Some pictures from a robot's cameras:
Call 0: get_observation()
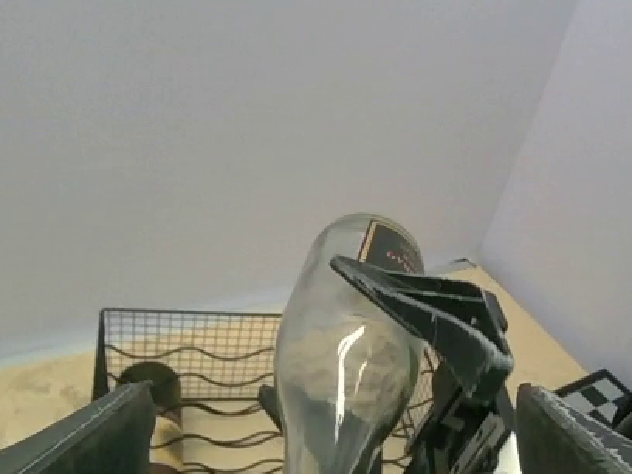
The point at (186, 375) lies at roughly 85.1 centimeters from the camera.
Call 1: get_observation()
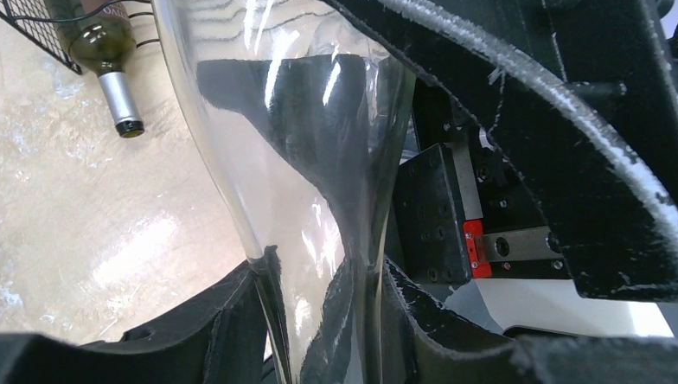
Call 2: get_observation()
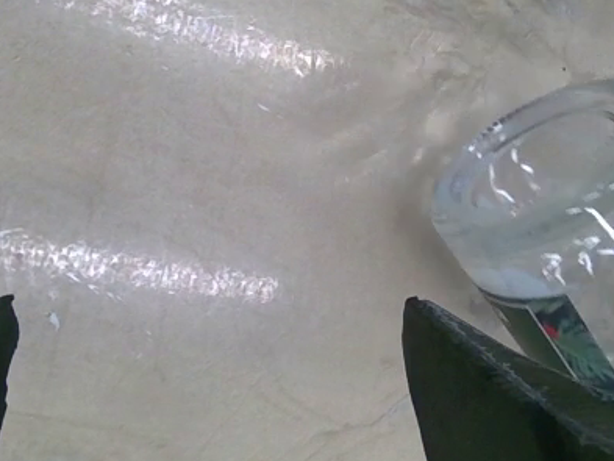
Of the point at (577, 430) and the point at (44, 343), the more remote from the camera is the point at (44, 343).
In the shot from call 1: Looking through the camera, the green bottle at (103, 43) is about 40.5 centimeters away.
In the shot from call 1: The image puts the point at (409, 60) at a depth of 7.4 centimeters.
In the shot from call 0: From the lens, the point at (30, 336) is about 85.1 centimeters away.
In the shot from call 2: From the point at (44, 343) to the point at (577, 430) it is 23.9 centimeters.
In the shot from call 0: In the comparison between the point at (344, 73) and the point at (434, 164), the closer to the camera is the point at (344, 73).
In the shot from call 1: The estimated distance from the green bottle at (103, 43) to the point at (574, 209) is 48.2 centimeters.
